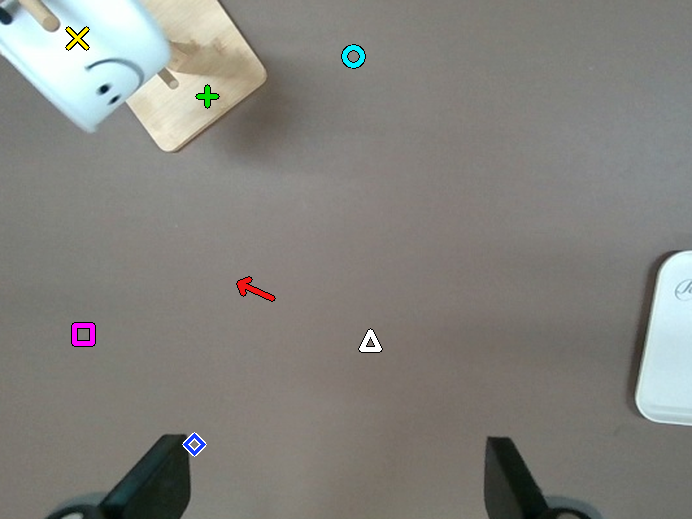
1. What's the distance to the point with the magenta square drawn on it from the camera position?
0.681 meters
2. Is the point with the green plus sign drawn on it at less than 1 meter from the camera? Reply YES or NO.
YES
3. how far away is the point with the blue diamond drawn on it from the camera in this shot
0.688 meters
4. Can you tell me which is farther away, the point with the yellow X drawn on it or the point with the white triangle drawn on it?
The point with the white triangle drawn on it
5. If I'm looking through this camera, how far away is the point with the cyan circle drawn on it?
0.597 meters
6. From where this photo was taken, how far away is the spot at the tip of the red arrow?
0.650 meters
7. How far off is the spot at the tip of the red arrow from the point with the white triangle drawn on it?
0.183 meters
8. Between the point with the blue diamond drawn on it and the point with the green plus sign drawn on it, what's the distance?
0.456 meters
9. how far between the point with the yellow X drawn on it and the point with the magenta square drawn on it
0.475 meters
